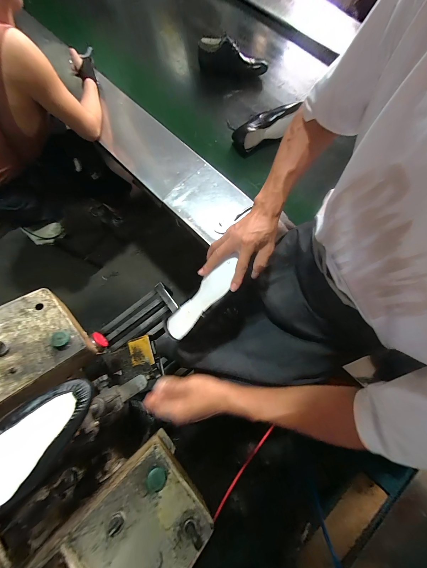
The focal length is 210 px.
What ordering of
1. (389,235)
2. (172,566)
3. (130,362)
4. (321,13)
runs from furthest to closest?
(321,13) > (130,362) > (172,566) > (389,235)

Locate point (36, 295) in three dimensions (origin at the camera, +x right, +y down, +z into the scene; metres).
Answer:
(-0.510, 0.033, 0.614)

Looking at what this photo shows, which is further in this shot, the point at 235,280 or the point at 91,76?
the point at 91,76

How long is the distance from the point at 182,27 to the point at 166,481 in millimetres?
1774

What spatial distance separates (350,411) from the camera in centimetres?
33.3

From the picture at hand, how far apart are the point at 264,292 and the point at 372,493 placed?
63.8cm

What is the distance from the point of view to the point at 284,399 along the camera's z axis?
356 millimetres

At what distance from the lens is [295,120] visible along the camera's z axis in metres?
0.390

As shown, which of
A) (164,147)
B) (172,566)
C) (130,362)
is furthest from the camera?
(130,362)

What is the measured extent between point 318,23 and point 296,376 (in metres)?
1.752

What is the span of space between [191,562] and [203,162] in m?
1.096

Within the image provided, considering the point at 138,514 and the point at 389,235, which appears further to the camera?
the point at 138,514

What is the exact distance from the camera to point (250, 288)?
52.9 cm

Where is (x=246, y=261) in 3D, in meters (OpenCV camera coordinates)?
(0.060, -0.041, 0.392)

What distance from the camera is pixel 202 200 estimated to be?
0.751m

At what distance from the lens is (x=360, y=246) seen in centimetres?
31.4

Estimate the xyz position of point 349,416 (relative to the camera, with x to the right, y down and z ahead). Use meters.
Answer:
(0.210, 0.205, 0.330)

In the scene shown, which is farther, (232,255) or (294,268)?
(294,268)

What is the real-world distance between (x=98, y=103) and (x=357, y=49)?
92.8 centimetres

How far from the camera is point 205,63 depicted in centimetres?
88.2

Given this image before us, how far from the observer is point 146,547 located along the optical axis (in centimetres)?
45.0

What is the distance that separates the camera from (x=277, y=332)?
1.695 feet

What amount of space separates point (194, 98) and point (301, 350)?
120.7cm
